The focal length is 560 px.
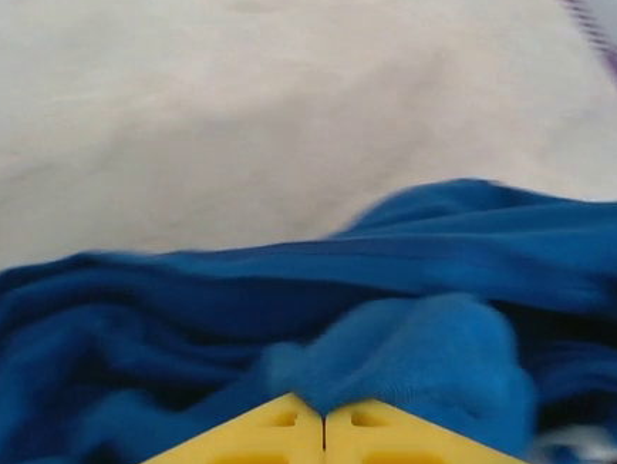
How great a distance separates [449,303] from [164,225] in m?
0.200

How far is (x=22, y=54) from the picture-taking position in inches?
11.60

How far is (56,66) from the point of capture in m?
0.301

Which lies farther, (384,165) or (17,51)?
(384,165)

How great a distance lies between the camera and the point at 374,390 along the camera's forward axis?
9.1 centimetres

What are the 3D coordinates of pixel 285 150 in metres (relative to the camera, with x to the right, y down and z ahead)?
(-0.015, -0.051, 0.349)

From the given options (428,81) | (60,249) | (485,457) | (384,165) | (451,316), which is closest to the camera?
(485,457)

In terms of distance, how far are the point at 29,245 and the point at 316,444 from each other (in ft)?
0.755

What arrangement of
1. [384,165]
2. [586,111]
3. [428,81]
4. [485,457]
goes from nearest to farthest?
[485,457] < [384,165] < [428,81] < [586,111]

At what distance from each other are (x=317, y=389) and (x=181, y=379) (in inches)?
5.04

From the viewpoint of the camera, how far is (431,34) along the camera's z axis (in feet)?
1.534

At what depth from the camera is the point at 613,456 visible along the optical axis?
151 millimetres

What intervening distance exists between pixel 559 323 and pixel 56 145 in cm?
24.6

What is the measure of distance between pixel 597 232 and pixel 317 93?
0.252m

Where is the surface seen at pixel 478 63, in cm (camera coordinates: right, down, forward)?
(15.0, -14.8, 48.3)

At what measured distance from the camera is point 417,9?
1.555 feet

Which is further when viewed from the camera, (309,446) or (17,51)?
(17,51)

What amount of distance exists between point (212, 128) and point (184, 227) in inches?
2.66

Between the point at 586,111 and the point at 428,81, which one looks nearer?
the point at 428,81

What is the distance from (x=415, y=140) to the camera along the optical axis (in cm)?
40.8

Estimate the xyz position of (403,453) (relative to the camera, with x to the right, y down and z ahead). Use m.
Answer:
(0.012, 0.028, 0.071)

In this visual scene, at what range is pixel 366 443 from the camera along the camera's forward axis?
0.073m

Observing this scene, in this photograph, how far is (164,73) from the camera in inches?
13.03
